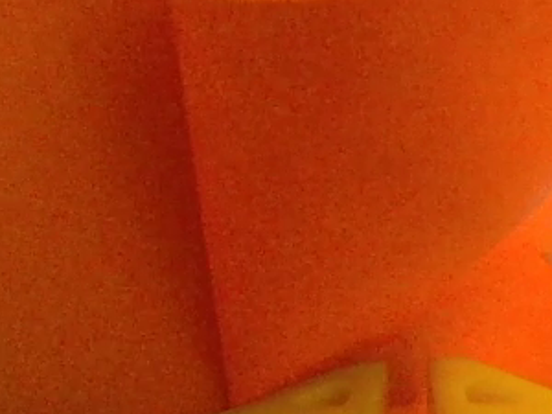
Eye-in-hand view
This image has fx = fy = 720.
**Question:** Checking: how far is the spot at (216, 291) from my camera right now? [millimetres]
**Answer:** 74

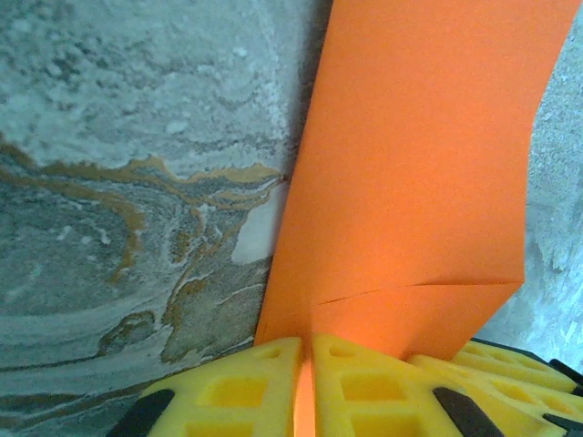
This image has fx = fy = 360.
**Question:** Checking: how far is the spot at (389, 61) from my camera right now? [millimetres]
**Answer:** 72

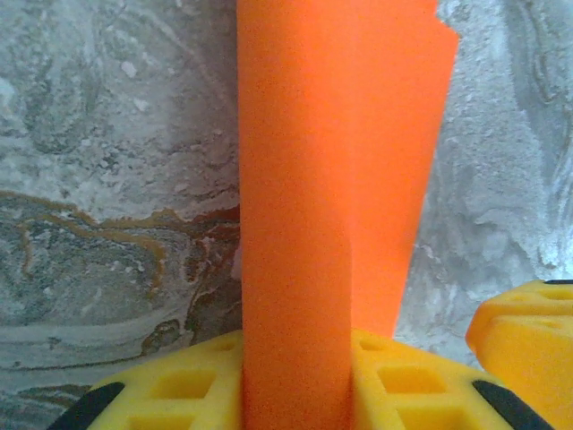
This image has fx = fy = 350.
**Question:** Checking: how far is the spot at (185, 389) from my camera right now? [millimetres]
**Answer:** 71

